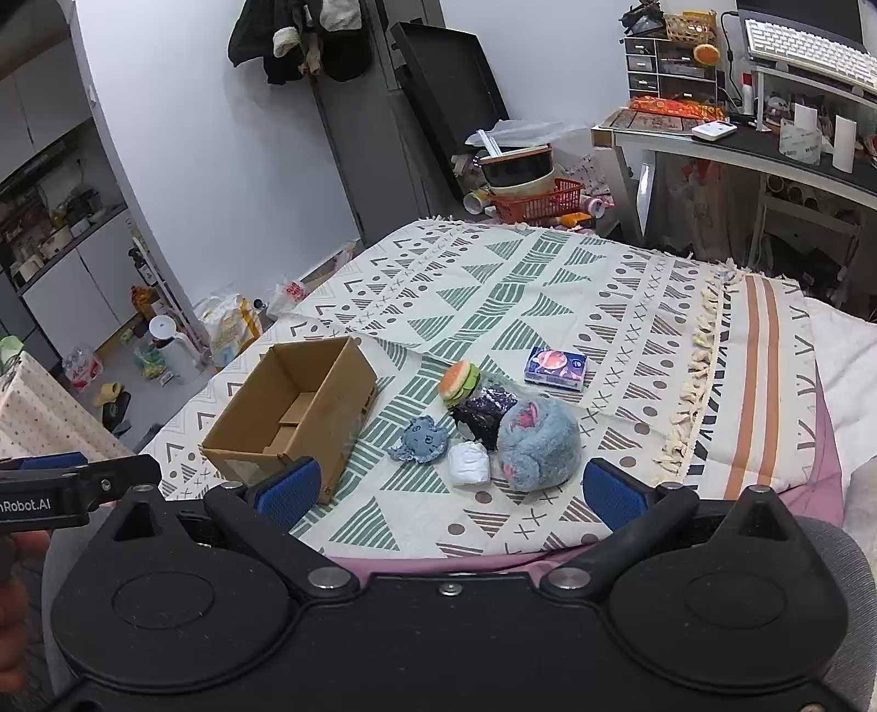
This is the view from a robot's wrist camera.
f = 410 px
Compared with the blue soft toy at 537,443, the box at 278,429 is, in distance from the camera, farther.
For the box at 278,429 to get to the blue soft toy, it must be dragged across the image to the right.
